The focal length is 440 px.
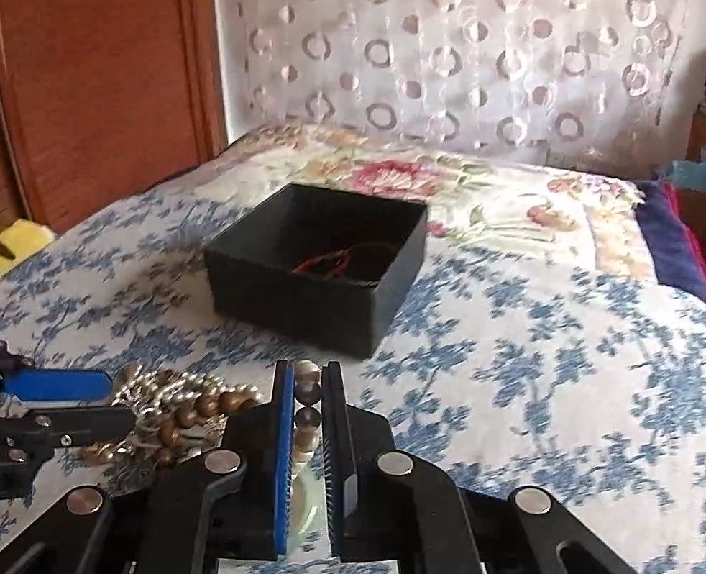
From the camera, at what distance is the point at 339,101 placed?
2125 millimetres

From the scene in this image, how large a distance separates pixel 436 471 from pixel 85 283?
1.257 feet

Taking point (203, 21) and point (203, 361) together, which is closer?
point (203, 361)

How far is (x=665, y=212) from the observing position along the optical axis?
3.493ft

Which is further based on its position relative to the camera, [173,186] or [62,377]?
[173,186]

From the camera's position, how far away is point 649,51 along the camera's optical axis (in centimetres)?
146.5

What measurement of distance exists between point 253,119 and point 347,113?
55.7 centimetres

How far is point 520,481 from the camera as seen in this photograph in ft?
0.684

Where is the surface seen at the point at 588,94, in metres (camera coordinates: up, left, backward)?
(0.863, -1.115, -1.705)

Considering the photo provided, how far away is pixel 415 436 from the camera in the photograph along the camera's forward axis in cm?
23.8

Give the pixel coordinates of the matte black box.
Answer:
[321,271]

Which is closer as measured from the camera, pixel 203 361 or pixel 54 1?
pixel 203 361

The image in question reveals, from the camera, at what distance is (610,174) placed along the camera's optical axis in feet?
6.029

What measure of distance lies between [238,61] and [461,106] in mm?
1213

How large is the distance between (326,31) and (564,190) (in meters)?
1.429

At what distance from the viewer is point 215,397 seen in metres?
0.239

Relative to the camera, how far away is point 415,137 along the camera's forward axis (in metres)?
2.115

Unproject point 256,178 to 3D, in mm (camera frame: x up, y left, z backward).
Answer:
(301, 267, -1188)
